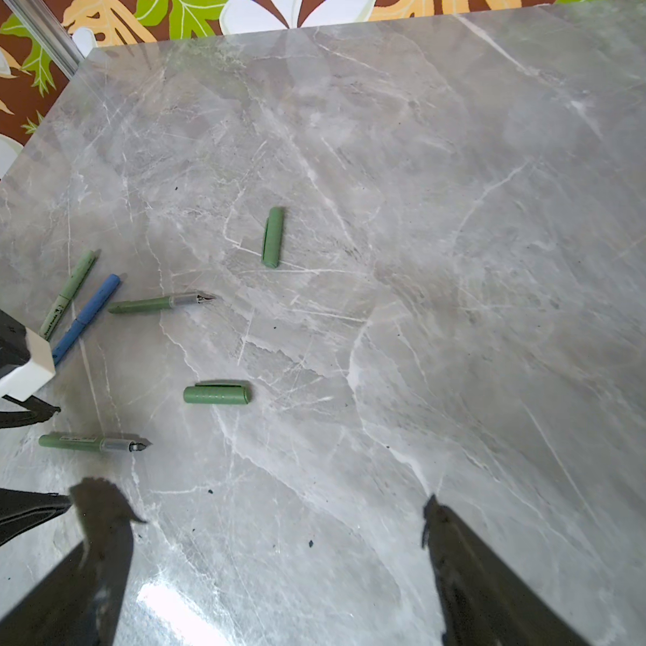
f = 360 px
Operator: If the photo were rotated 180 degrees, which side would the dark green pen cap @ (217,393) end up on, left or right?
Robot: right
Operator: If the dark green pen cap @ (217,393) were shoved to the right across the picture, would it head toward the middle or the edge?
Robot: the middle
